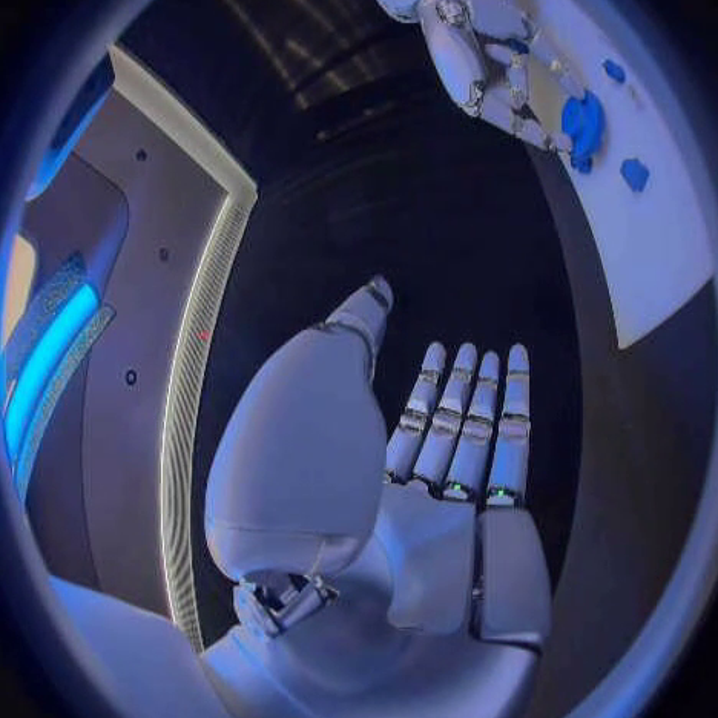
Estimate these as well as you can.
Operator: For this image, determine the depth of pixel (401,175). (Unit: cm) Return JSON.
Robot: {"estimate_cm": 75.7}
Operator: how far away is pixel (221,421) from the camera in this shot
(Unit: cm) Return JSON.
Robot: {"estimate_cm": 95.1}
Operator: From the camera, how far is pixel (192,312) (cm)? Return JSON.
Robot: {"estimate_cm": 105.8}
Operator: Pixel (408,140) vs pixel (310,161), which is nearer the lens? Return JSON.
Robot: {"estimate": "pixel (408,140)"}
